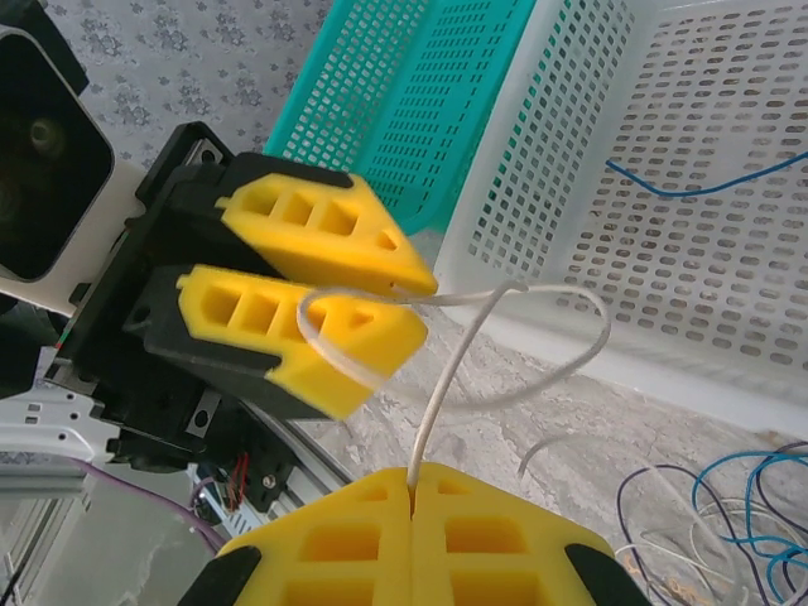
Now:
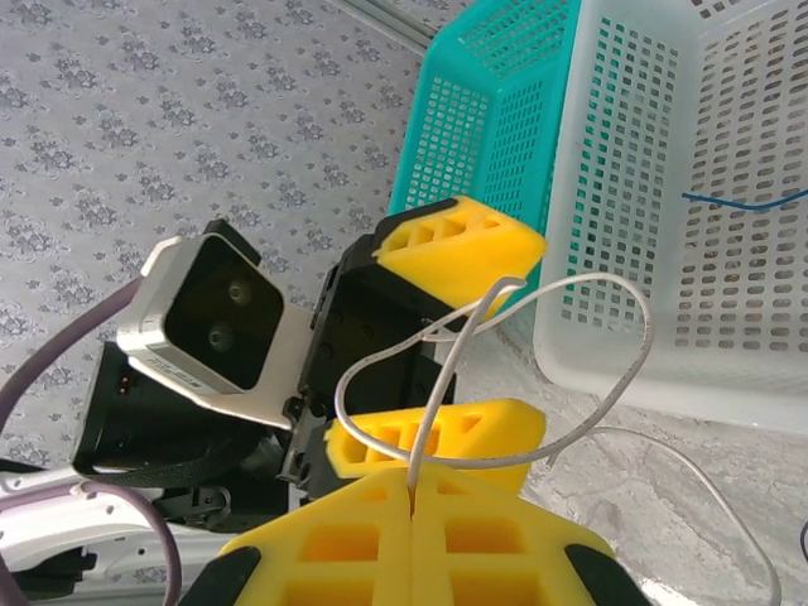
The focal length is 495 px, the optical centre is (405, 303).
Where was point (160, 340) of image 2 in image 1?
moved
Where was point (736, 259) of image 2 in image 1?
[631, 237]
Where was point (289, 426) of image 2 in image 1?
moved
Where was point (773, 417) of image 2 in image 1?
[653, 385]
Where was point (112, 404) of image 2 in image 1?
moved
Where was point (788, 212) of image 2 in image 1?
[686, 206]
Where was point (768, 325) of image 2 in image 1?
[642, 302]
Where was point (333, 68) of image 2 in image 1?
out of view
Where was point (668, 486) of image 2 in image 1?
[516, 430]
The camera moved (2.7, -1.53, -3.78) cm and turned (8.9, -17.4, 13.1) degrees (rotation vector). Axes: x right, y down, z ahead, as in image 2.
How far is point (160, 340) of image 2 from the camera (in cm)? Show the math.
Same point in image 1: it moved, so can't triangulate
Depth by eye ~ 14.4 cm
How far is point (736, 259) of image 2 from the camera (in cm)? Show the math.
Same point in image 1: (631, 237)
Lens distortion: small
With the camera's turn undone = (631, 237) rotated by (-8.9, 17.4, -13.1) degrees = (823, 230)
Parallax in x = 823 - 736 = 87 px
Pixels from centre = 823 - 405 = 418 px
Depth = (focal length * move right - pixels from centre * move ahead) / parallax = (495 * 2.7 - 418 * (-3.78)) / 87 = (1336.5 - (-1580.04)) / 87 = 2916.54 / 87 = 33.5 cm
